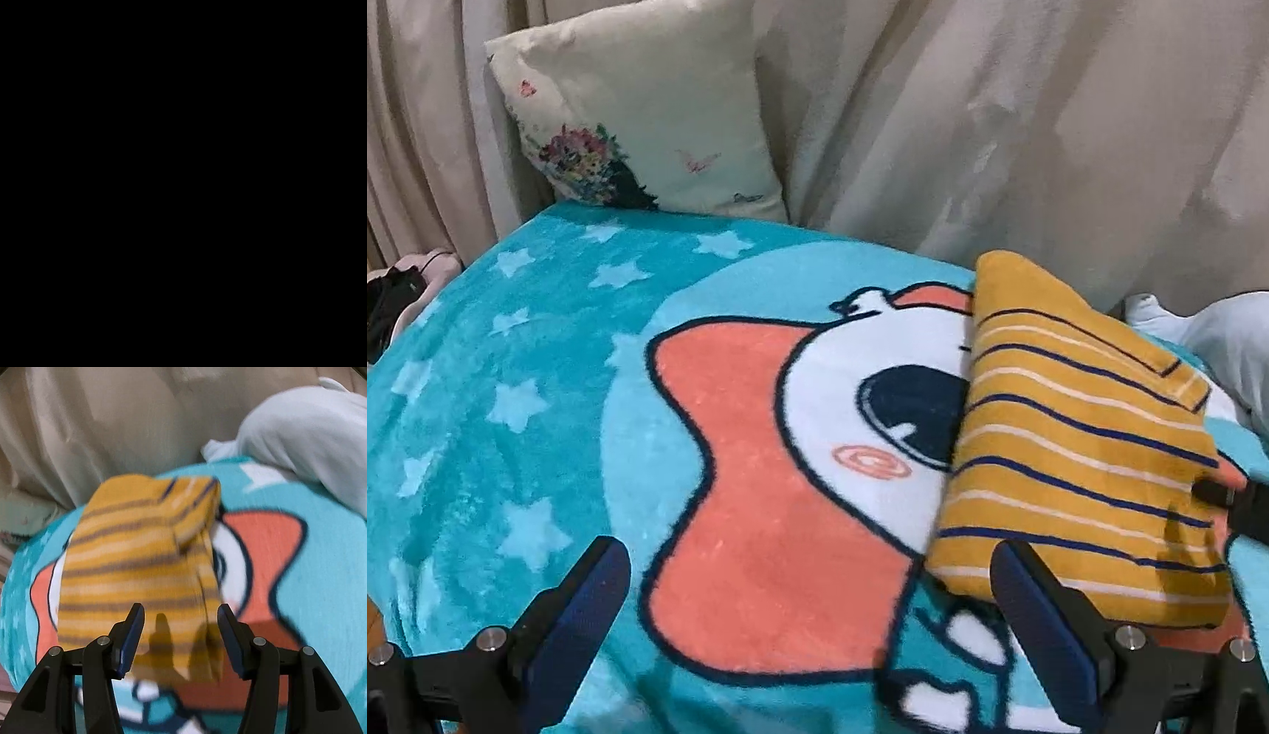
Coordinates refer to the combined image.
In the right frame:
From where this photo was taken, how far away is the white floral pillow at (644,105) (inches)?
14.1 inches
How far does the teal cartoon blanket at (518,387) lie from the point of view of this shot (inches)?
12.2 inches
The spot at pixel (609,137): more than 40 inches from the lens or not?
No
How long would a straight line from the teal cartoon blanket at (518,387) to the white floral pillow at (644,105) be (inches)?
11.0 inches
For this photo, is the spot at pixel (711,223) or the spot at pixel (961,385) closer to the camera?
The spot at pixel (961,385)
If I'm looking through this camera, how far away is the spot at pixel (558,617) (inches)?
2.7 inches
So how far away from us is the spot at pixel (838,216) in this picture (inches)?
20.6 inches
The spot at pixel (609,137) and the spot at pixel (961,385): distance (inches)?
16.3 inches
